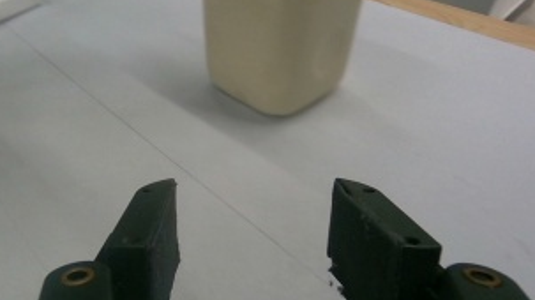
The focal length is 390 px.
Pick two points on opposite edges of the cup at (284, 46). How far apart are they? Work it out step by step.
Physical span ~ 9.4 cm
Opposite edges: (205, 46), (350, 46)
Apparent span = 350 - 205 = 145 px
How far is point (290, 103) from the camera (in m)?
0.244
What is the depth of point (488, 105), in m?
0.266
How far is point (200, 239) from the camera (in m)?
0.195
